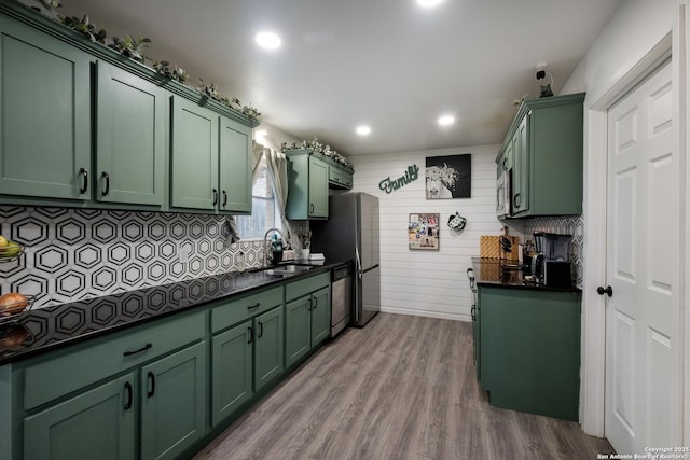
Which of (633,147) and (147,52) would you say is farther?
(147,52)

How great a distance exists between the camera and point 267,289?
7.88 feet

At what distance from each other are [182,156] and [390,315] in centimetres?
380

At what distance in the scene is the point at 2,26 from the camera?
4.02 ft

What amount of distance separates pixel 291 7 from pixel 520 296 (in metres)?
2.43

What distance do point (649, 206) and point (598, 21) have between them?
1150 mm

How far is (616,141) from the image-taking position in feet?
6.09

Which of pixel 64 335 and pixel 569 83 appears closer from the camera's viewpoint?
pixel 64 335

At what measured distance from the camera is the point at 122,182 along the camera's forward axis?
1671 millimetres

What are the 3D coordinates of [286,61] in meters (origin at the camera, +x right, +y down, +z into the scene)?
(-0.44, -1.25, 2.21)

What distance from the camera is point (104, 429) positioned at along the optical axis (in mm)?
1308

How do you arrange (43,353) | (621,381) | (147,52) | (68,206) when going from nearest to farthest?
(43,353) < (68,206) < (621,381) < (147,52)

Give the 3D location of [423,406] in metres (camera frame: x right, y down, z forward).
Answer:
(0.61, 1.39, 2.33)

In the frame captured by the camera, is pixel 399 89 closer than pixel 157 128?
No

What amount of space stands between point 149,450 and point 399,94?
307cm

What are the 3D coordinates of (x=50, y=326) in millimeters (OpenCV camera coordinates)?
(-1297, 427, 1307)

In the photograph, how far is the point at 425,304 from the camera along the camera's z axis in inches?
185

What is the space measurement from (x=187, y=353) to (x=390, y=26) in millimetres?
2279

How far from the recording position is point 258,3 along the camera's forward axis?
162cm

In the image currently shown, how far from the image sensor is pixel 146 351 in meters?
1.47

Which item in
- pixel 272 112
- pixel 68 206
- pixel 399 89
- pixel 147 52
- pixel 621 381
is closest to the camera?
pixel 68 206

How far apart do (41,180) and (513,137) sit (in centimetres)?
338

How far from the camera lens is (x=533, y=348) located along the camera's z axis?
2.19 metres
